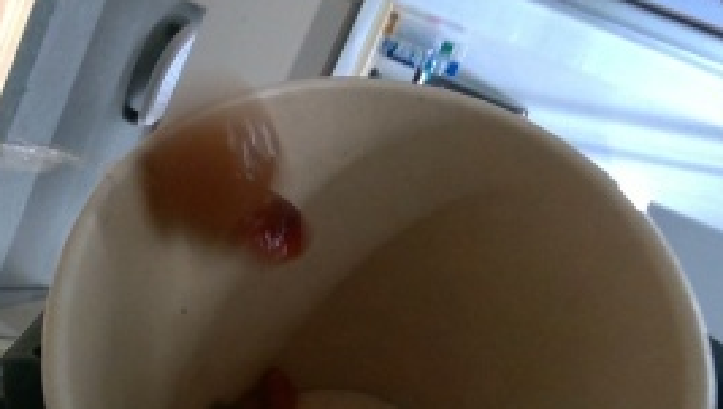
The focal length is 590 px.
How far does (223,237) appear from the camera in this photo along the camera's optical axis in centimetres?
9.7

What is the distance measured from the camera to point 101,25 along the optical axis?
1.619 metres

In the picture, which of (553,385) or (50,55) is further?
(50,55)

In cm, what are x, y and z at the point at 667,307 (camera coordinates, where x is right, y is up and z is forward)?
(3.7, -1.3, 7.7)

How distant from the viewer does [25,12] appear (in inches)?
15.24

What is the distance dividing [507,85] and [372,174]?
68.70 inches

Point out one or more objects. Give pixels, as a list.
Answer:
- cup [421, 331]

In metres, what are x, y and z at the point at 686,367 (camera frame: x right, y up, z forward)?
(0.037, -0.019, 0.071)

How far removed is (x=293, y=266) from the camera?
11.7cm

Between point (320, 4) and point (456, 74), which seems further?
point (456, 74)

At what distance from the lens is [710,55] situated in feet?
4.807

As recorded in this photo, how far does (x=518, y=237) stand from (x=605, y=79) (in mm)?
1508

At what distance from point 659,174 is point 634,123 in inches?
17.64

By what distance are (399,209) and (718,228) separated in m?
2.392

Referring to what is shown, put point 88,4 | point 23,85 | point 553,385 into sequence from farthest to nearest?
1. point 88,4
2. point 23,85
3. point 553,385

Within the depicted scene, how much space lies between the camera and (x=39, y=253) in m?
1.734

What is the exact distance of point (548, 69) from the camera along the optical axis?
1542 millimetres

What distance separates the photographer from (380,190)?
10.8 cm
